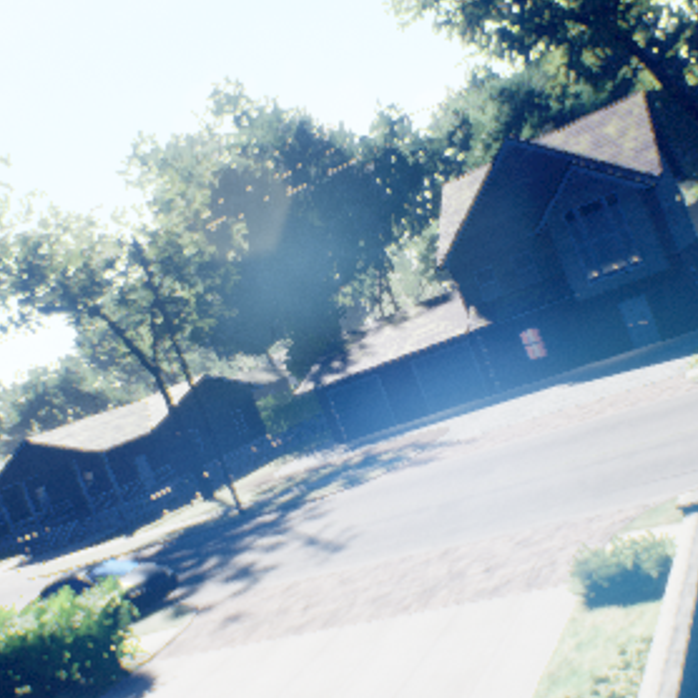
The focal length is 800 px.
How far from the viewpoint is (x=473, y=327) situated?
38.7 meters

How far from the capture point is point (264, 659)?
14763mm

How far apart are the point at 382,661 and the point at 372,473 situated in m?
17.5

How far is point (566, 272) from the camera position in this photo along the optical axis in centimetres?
3621

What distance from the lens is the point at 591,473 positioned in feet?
61.0

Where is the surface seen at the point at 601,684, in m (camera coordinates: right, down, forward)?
(2.98, 3.95, 9.42)

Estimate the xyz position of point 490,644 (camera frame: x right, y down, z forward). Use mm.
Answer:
(2074, 4285, 11639)

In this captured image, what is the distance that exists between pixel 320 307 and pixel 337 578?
55935mm

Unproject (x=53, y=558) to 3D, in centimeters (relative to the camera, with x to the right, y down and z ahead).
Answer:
(-1582, 1127, 4349)

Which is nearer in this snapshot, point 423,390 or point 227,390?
point 423,390

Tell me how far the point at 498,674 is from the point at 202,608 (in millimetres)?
11270

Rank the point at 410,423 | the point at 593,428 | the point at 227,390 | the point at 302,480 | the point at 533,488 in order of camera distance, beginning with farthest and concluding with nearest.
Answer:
the point at 227,390 > the point at 410,423 > the point at 302,480 > the point at 593,428 > the point at 533,488

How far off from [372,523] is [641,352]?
59.1 feet

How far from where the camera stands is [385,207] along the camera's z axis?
240ft

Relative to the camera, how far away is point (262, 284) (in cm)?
6813

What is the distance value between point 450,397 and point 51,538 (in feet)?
83.5

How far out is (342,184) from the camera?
236 feet

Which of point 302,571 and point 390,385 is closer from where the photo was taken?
point 302,571

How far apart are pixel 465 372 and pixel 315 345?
109ft

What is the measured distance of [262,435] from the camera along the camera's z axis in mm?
58989

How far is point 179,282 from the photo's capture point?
6724 cm

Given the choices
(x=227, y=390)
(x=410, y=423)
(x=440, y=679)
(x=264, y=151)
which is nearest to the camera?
(x=440, y=679)

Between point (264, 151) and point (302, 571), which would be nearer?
point (302, 571)
